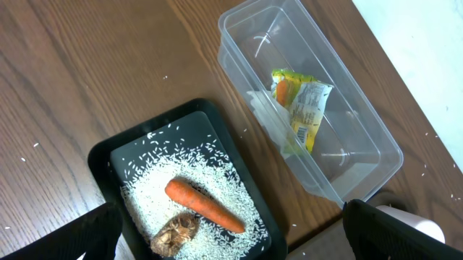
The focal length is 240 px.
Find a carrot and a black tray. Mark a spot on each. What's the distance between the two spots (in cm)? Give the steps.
Carrot: pixel (181, 191), depth ≈ 33.2 cm
Black tray: pixel (110, 177), depth ≈ 33.7 cm
Difference across the image ≈ 10.5 cm
Depth difference = 33.7 - 33.2 = 0.5 cm
Straight-line distance = √(difference across the image² + depth difference²) = √(10.5² + 0.5²) = 10.5 cm
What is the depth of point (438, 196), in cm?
46.5
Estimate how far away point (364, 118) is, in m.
0.36
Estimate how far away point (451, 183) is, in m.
0.48
